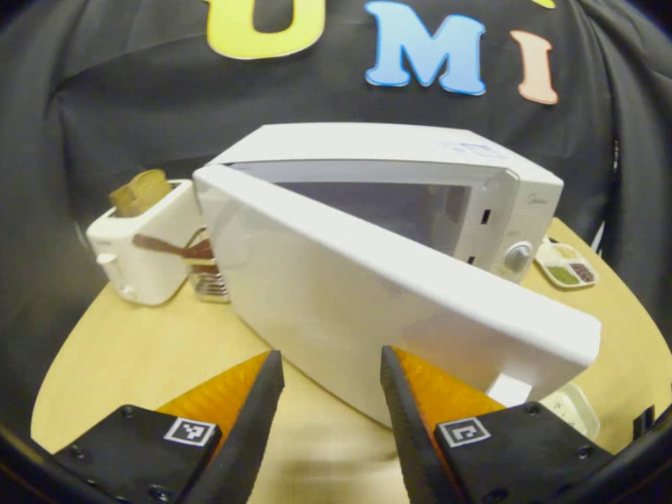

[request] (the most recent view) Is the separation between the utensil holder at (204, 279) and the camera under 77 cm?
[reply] yes
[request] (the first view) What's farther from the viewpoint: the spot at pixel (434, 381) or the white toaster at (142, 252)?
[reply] the white toaster at (142, 252)
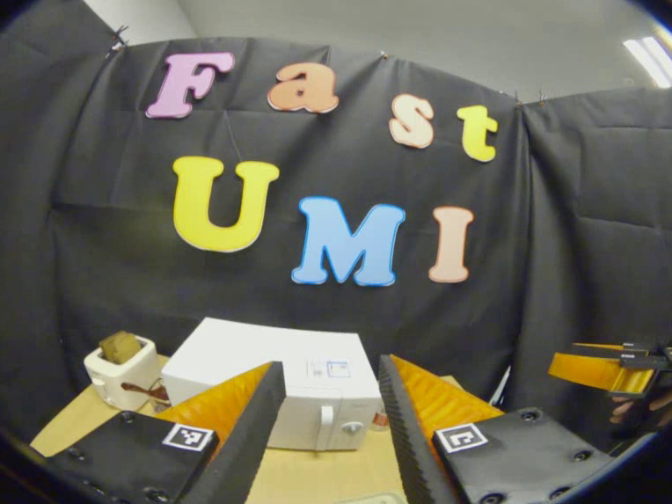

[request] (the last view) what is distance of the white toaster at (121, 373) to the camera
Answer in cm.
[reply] around 47.3 cm
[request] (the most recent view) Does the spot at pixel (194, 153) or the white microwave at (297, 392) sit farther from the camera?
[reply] the spot at pixel (194, 153)
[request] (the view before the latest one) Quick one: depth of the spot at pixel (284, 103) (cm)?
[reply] around 62.4 cm
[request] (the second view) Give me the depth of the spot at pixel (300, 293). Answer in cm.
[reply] around 95.5 cm
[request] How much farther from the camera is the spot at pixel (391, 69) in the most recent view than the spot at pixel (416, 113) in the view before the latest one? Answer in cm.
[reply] 22.5 cm
